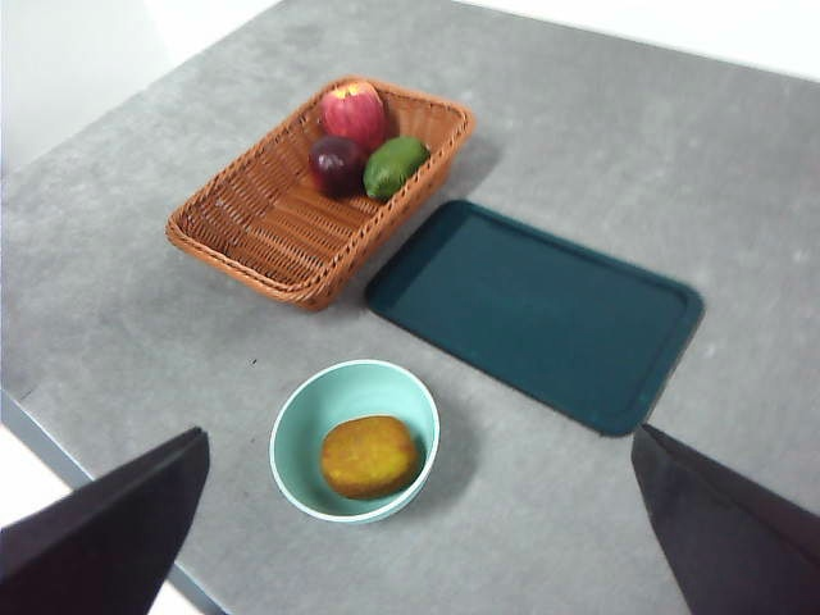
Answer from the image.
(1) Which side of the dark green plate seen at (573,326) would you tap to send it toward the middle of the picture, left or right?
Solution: right
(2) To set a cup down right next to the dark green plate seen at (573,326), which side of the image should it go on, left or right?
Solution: right
